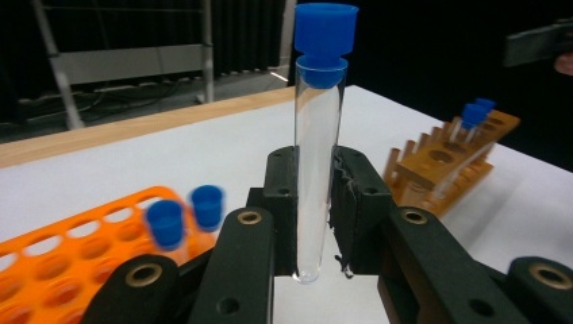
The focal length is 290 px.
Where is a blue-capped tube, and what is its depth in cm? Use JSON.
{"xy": [325, 20], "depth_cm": 6.1}
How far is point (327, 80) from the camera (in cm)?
6.8
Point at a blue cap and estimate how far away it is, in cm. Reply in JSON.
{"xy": [164, 213], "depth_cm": 12.5}
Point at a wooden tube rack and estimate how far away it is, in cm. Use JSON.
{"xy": [433, 173], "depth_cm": 23.5}
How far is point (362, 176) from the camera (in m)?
0.083
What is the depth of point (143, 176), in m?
0.323
